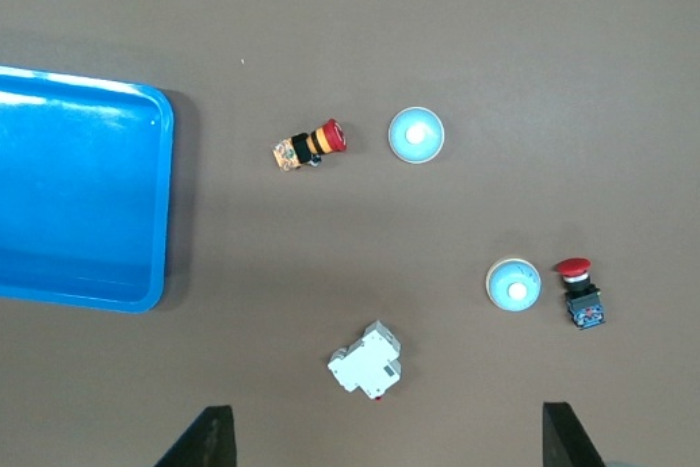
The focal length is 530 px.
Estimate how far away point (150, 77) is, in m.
0.602
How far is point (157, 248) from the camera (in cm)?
59.7
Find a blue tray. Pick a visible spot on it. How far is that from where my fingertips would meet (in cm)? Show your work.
Where the fingertips would meet: at (388, 413), depth ≈ 16.4 cm
Blue tray: at (77, 145), depth ≈ 61.1 cm
Ahead = object depth - fingertip depth = 61.1 - 16.4 = 44.7 cm
Right of the fingertips ≈ -39.5 cm
Down from the fingertips ≈ -15.1 cm
Distance = √(ahead² + right² + down²) = √(44.7² + (-39.5)² + (-15.1)²) = 61.5 cm
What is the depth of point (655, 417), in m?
0.653
